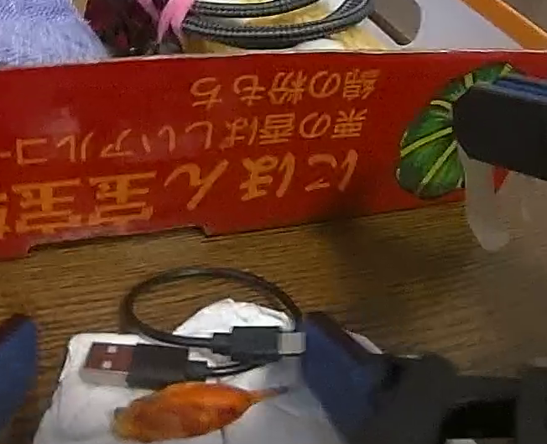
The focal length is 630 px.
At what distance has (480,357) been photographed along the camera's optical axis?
0.631 ft

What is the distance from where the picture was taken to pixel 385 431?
0.080m

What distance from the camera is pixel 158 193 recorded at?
186mm

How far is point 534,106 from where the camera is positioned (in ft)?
0.490

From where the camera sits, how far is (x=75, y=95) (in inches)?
5.92

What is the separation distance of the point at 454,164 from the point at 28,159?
15.3 cm

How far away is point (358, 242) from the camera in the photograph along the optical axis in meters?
0.222

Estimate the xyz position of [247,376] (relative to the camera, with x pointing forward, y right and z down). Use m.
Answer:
(0.153, -0.006, 0.038)

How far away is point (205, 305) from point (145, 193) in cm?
3.8

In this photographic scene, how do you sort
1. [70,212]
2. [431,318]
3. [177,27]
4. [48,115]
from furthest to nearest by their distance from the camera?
[177,27] > [431,318] > [70,212] > [48,115]

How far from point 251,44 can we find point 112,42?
0.205 ft

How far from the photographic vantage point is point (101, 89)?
0.152 m

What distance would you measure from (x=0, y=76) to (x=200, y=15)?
105 mm

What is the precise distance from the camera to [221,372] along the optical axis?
0.499ft

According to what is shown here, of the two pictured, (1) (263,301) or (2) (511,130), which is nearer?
(2) (511,130)

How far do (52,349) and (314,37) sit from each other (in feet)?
0.456

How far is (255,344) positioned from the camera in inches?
6.21

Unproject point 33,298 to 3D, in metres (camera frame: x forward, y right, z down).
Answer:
(0.176, -0.071, 0.024)

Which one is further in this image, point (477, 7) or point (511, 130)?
point (477, 7)

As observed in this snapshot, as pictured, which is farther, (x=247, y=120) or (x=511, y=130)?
(x=247, y=120)

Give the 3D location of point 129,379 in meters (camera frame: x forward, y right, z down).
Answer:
(0.148, -0.034, 0.039)

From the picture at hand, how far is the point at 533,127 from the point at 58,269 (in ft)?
0.471

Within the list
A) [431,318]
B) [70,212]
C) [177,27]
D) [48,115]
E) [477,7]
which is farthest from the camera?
[477,7]
